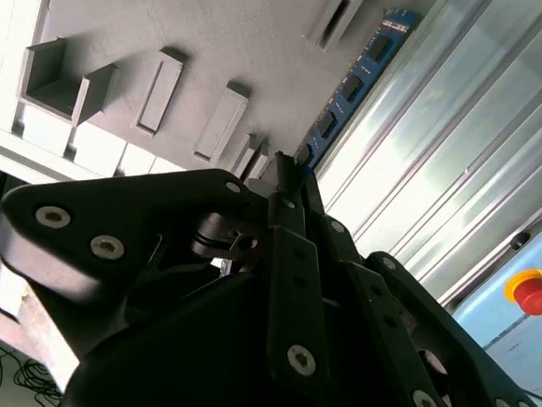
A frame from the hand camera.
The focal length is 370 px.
<question>Estimate the real-world distance between pixel (x=130, y=30) and the grey holder plate near (x=201, y=34). Report lengths in centimeters.</question>
<answer>around 4.5 cm</answer>
<question>Which one is closer up, pixel (x=292, y=189) or the grey holder plate near (x=201, y=34)?</question>
<answer>pixel (x=292, y=189)</answer>
<question>How far away from the viewer does pixel (x=151, y=32) sit? Report lengths in centimeters.</question>
<answer>around 23.2 cm</answer>
<question>What distance separates pixel (x=130, y=30) from the camera? Report lengths in centimeters.</question>
<answer>around 23.1 cm</answer>
<question>Estimate the depth separation of pixel (x=511, y=333) relative to pixel (x=230, y=53). Report lengths in centimeters.</question>
<answer>around 9.8 cm</answer>
<question>Measured from the camera, is pixel (x=459, y=104) farther than pixel (x=333, y=231)? Yes or no?</question>
<answer>yes</answer>
